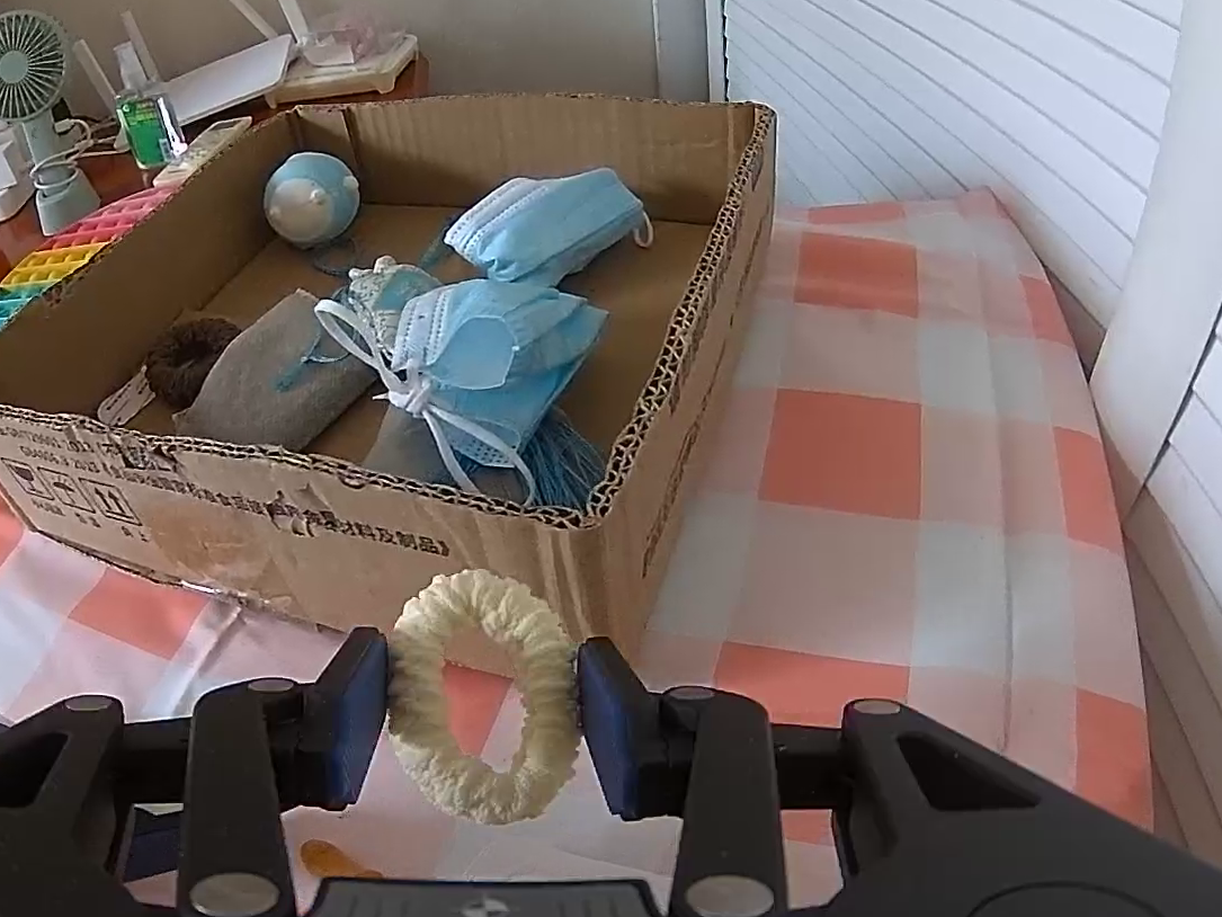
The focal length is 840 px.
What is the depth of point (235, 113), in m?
0.801
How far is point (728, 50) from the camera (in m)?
0.828
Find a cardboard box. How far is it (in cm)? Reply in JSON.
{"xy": [315, 537], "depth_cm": 21.5}
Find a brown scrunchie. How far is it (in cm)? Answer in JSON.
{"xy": [184, 354], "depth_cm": 34.2}
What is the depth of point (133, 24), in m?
0.823
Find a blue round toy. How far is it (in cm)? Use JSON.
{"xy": [309, 202], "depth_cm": 38.1}
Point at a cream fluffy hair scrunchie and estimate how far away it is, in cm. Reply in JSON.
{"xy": [471, 598], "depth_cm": 14.0}
